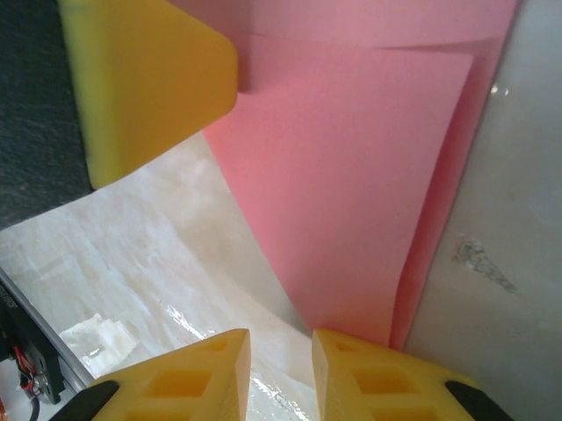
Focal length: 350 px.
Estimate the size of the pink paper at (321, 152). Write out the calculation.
True size ≈ 6.0 cm
Endpoints: (282, 285), (353, 47)
Size in pixels = √((353 - 282)² + (285 - 47)²) = 248 px
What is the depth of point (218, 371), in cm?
6.7
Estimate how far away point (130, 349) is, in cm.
18.1
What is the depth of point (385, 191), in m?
0.07
